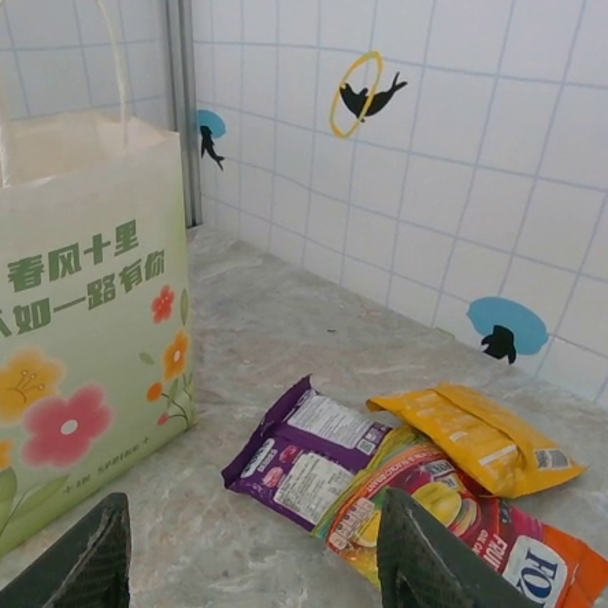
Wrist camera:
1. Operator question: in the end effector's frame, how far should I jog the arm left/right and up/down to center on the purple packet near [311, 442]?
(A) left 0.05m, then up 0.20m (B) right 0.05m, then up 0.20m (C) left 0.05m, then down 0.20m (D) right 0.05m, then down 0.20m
D
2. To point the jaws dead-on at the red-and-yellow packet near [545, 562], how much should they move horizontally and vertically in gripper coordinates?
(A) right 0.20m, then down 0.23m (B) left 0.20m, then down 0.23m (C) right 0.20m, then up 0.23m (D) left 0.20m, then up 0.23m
A
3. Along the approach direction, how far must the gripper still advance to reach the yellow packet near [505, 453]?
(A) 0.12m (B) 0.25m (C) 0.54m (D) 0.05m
B
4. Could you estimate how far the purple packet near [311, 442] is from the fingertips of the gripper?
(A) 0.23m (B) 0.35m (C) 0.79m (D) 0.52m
B
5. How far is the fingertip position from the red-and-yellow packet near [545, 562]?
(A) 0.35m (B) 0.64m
A
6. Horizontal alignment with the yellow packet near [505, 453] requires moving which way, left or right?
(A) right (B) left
A
